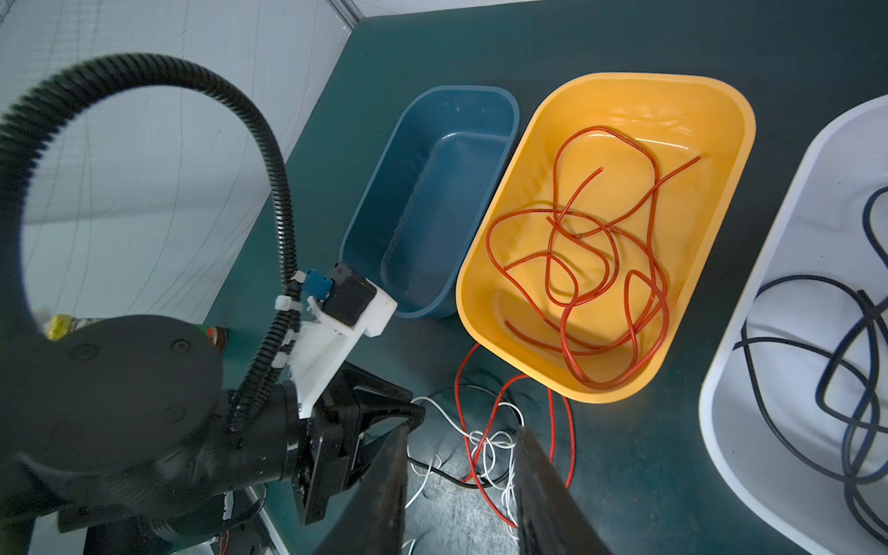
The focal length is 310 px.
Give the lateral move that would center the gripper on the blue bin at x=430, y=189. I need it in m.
left 0.033 m
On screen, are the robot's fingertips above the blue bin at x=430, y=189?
no
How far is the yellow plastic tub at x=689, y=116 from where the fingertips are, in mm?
299 mm
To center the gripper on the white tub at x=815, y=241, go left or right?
right
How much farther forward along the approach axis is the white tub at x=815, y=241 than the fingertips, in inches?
5.6 in
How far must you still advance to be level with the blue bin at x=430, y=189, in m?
0.349 m
